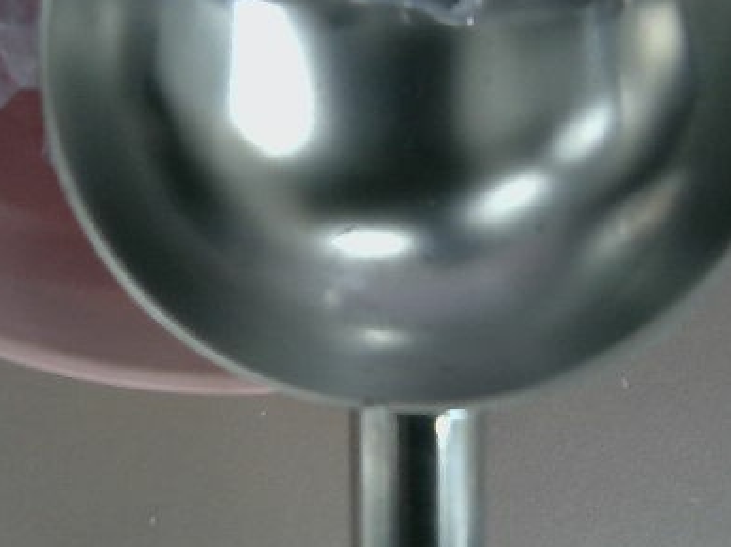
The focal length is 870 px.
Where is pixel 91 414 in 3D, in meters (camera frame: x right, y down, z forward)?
(-0.068, 0.035, 0.216)

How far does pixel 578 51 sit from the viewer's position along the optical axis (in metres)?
0.129

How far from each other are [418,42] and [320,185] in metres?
0.025

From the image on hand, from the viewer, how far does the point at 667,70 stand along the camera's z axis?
13.2 centimetres

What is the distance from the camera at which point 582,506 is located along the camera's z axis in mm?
228

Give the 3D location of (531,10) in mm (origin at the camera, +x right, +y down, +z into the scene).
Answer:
(24, -39, 129)

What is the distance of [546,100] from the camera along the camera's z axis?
0.128 m

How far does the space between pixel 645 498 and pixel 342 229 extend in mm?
145

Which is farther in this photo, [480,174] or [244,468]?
[244,468]

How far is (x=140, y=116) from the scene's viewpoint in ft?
0.411

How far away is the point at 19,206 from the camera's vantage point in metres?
0.173

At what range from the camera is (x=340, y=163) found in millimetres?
124

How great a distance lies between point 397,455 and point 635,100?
6.3 centimetres

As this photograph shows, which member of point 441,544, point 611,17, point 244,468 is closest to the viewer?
point 441,544

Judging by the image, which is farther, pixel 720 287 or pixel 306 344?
pixel 720 287

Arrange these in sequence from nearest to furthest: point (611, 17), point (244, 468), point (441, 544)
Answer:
point (441, 544), point (611, 17), point (244, 468)

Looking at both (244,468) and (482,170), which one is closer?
(482,170)

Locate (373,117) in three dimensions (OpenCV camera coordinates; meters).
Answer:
(0.001, -0.022, 0.125)

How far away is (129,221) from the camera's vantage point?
0.124 metres

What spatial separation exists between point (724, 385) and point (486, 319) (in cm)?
13.0

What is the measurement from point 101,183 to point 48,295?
0.044 metres

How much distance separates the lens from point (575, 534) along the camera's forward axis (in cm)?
22.9
